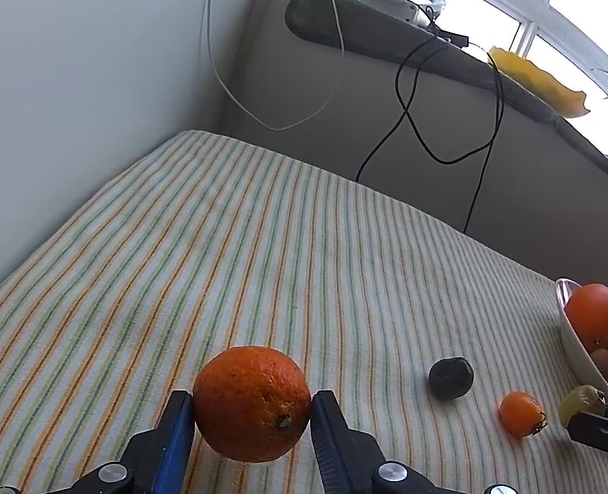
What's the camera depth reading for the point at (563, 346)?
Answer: 280 mm
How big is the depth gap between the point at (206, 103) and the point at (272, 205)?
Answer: 152 mm
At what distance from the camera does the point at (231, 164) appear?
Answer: 314 mm
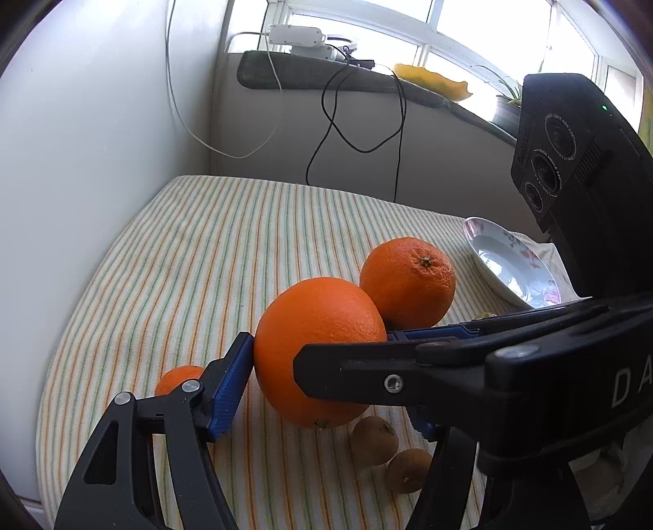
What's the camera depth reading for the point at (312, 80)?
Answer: 374 mm
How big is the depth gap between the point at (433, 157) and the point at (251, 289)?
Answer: 315 mm
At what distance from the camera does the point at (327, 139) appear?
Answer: 463 mm
